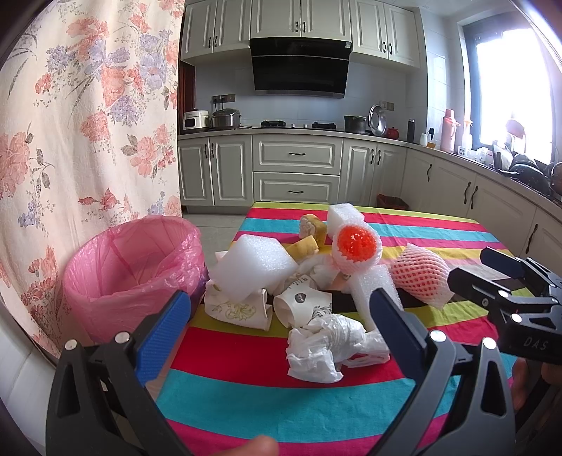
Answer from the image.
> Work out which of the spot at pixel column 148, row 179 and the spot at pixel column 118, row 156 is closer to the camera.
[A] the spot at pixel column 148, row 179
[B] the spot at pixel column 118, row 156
B
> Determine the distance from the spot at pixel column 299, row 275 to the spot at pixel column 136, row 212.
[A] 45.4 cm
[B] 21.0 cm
A
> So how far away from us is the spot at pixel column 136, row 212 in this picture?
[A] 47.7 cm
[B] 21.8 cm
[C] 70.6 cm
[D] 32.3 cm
A
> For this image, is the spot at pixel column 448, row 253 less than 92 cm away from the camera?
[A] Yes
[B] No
A
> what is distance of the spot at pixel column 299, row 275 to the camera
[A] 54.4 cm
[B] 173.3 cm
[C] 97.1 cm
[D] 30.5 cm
D
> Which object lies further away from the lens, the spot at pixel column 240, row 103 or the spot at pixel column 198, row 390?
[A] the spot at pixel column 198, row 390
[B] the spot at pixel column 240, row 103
B
